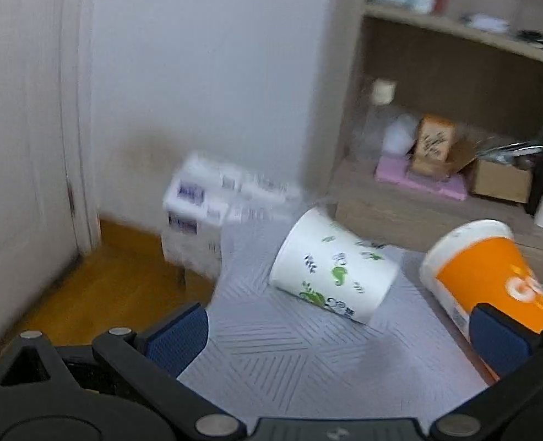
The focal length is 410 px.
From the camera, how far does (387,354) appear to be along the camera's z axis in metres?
0.28

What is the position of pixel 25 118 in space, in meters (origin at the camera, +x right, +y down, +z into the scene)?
(-0.700, -0.273, 0.980)

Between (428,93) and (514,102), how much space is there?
0.20m

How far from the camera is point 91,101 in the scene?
1206 mm

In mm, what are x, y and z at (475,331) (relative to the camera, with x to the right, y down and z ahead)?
(68, 38, 123)

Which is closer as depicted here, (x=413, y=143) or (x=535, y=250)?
(x=535, y=250)

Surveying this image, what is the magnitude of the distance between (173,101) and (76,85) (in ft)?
1.13

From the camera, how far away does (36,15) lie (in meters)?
0.88

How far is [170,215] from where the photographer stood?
0.88 metres

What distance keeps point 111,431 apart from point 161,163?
123.6 centimetres

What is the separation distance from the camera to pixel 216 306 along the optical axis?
0.31 m

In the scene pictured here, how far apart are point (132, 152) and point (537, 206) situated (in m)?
1.13

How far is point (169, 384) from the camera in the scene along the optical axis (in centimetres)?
7.6

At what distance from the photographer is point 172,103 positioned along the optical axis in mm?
1124

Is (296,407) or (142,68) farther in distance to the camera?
(142,68)

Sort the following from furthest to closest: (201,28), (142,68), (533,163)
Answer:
1. (142,68)
2. (201,28)
3. (533,163)

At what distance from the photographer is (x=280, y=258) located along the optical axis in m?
0.29

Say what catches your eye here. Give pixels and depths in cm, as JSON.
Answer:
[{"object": "pale patterned cloth", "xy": [275, 355], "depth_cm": 27.3}, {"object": "orange cup", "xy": [490, 281], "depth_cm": 26.3}]
